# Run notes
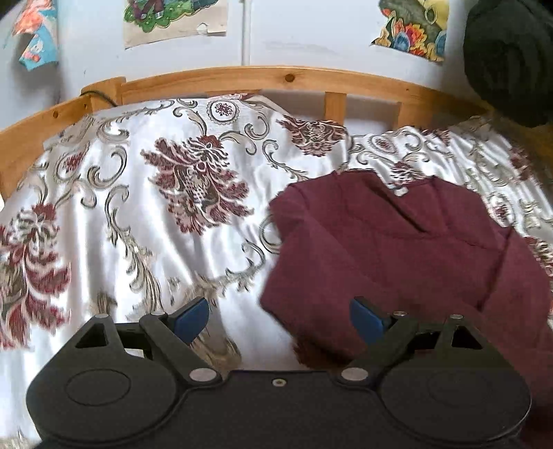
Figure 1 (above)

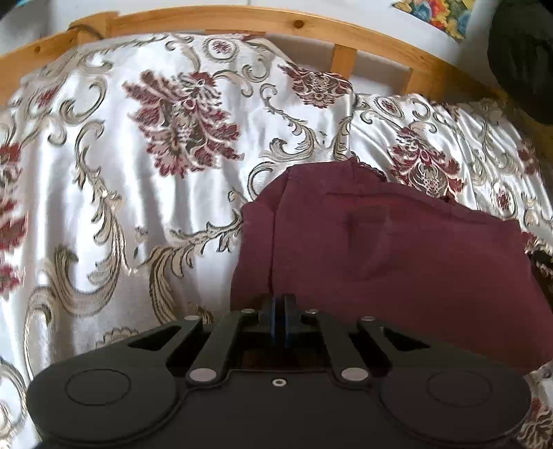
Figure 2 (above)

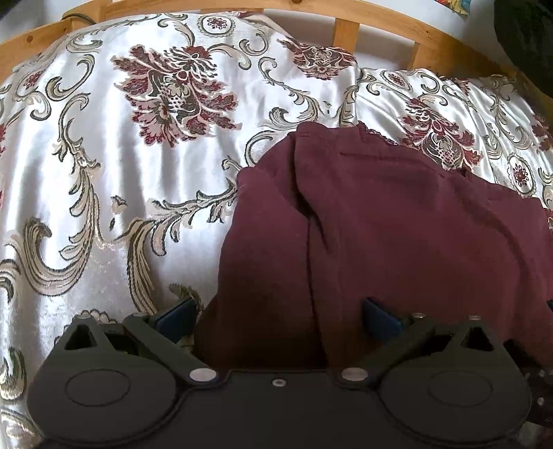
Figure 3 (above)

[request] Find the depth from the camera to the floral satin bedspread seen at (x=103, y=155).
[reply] approximately 161 millimetres
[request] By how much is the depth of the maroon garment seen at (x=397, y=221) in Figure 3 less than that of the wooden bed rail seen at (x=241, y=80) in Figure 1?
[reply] 278 millimetres
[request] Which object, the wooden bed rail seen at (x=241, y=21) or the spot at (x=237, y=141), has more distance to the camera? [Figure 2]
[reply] the wooden bed rail seen at (x=241, y=21)
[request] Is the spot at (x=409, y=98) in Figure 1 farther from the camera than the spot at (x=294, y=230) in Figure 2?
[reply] yes
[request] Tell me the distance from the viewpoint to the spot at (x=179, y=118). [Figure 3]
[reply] approximately 233 millimetres
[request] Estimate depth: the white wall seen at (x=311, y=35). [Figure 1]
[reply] approximately 470 millimetres
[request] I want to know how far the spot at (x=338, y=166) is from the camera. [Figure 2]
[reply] approximately 286 millimetres
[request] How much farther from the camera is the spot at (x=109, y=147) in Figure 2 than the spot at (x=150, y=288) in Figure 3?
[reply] 63 millimetres
